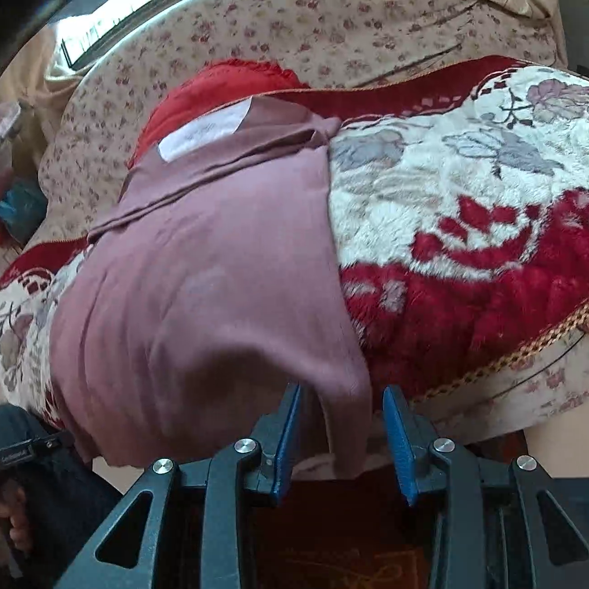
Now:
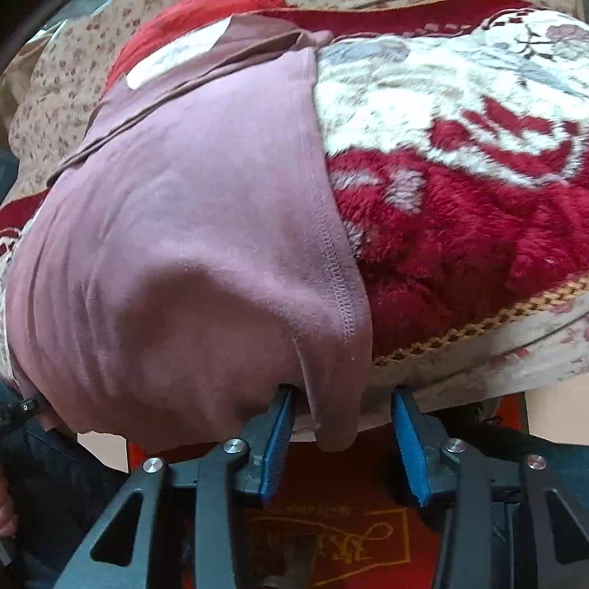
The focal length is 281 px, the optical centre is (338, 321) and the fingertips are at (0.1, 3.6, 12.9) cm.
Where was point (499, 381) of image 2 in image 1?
[476, 427]
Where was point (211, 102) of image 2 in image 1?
[245, 201]
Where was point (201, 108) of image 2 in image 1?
[237, 206]
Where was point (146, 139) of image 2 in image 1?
[192, 227]
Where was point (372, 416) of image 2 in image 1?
[375, 456]
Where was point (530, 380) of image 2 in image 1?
[505, 425]
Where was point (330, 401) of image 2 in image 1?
[344, 440]
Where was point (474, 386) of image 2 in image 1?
[456, 431]
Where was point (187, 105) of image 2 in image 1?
[223, 198]
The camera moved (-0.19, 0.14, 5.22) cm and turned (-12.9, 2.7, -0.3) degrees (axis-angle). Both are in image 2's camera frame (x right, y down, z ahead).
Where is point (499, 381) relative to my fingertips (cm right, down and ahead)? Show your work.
Same point in image 1: (476, 427)
Lens distortion: significant, but it mostly cancels in the depth
Corrected for the turn = (476, 427) rotated by (12.9, -2.7, 0.3) degrees = (452, 359)
Disparity in x = 452 - 499 = -47 px
Pixels from centre = 452 - 338 = 114 px
Depth = (focal length × move right - pixels from centre × move ahead) / disparity = (281 × (-0.19) - 114 × 5.22) / (-47) = (-53.39 - 595.08) / (-47) = -648.47 / (-47) = 13.8 cm
Right of the camera ≈ 9.2 cm
Down from the camera ≈ 3.4 cm
Offset = (right, down, depth) - fingertips = (9.2, 3.4, 13.8) - (0.1, 3.6, 12.9) = (9.1, -0.2, 0.9) cm
If I closed now, would that point be between the fingertips? no
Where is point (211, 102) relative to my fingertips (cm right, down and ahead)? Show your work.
Same point in image 1: (245, 201)
Lens distortion: too large to triangulate
Estimated depth ≈ 13.6 cm
Right of the camera ≈ -9.0 cm
Down from the camera ≈ -15.4 cm
Offset = (right, down, depth) - fingertips = (-9.0, -15.4, 13.6) - (0.1, 3.6, 12.9) = (-9.1, -19.0, 0.7) cm
If I closed now, would that point be between the fingertips? no
